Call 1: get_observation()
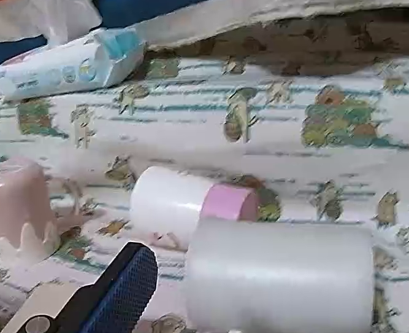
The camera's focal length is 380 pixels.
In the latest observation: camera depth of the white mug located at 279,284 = 20.3 centimetres
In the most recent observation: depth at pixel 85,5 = 45.6 centimetres
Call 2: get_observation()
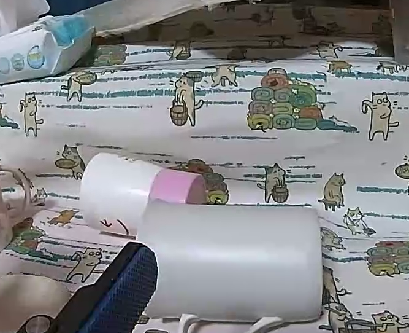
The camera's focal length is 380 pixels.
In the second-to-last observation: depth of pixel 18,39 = 53.6 centimetres
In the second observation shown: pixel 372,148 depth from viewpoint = 36.2 centimetres
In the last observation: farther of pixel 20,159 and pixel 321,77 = Pixel 20,159
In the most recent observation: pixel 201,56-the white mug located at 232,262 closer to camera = The white mug located at 232,262
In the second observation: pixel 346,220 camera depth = 37.8 centimetres
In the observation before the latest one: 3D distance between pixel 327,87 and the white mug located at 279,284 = 21.8 centimetres
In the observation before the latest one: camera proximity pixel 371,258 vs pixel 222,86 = Pixel 371,258
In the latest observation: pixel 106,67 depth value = 44.9 centimetres
